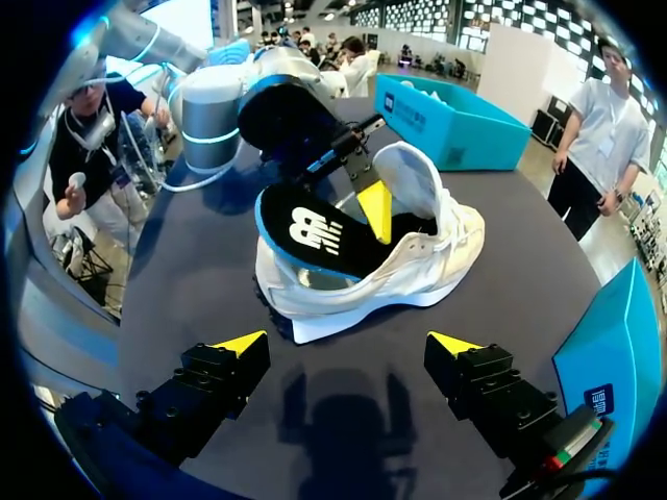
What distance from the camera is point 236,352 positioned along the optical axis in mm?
75

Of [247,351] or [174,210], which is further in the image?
[174,210]

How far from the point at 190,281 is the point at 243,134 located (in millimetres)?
226

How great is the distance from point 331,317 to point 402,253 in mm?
97

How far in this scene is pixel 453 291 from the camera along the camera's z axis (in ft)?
0.846

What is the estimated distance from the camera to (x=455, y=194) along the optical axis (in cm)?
36.9

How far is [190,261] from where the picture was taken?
0.275 m

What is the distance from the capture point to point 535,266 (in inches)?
11.03

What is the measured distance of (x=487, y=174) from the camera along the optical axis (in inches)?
16.61

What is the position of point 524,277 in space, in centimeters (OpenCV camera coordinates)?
(28.4, 3.5, 26.8)

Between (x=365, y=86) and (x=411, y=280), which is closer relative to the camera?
(x=411, y=280)

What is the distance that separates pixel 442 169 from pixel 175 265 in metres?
0.527

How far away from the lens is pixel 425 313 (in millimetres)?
242

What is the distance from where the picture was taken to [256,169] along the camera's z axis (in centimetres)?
40.5

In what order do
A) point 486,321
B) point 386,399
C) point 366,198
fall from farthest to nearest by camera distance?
point 486,321, point 386,399, point 366,198

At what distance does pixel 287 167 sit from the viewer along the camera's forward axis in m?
0.193

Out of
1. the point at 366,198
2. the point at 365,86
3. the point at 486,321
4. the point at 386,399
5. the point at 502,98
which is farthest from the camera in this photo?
the point at 502,98

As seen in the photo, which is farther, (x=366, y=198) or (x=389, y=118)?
(x=389, y=118)

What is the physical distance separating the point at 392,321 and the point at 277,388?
14.6cm

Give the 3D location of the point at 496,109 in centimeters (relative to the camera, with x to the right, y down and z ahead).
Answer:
(42.4, -41.8, 41.2)

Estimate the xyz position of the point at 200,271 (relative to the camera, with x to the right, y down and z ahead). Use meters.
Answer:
(-0.214, 0.022, 0.266)

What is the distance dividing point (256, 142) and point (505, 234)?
39.7 cm

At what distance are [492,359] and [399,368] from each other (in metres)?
0.157
